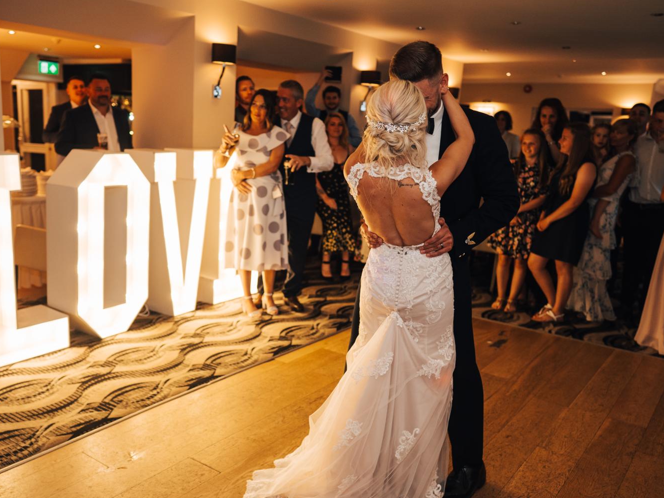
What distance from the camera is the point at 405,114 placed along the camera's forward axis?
201 centimetres

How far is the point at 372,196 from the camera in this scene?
215 centimetres

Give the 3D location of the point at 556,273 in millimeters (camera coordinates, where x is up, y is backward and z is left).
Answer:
(-221, -5586, -1986)

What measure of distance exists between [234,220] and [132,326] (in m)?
1.12

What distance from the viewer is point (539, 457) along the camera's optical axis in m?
2.95

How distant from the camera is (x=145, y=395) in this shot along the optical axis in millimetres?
3282

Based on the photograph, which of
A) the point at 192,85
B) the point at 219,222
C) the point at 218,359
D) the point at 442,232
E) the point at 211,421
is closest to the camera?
the point at 442,232

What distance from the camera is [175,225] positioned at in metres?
4.51

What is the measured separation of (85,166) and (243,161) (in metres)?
1.14

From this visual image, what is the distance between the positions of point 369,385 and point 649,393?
246 centimetres

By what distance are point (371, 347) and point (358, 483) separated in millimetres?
512

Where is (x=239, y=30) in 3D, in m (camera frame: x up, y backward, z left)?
(2.37, -6.63, 1.01)

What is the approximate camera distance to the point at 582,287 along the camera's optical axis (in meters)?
5.37

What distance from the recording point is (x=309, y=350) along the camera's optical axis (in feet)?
13.6

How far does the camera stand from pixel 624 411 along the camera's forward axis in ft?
11.7

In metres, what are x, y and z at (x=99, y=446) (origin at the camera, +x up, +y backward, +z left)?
(-0.92, -2.72, 1.08)

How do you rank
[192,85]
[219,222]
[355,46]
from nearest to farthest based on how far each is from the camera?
[219,222] → [192,85] → [355,46]

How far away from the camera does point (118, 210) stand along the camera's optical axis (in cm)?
421

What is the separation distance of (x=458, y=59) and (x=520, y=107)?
7.72 metres

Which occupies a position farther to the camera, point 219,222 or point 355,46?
point 355,46

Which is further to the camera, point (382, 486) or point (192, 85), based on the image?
point (192, 85)

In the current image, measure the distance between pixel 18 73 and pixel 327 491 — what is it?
14189 mm

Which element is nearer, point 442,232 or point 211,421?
point 442,232
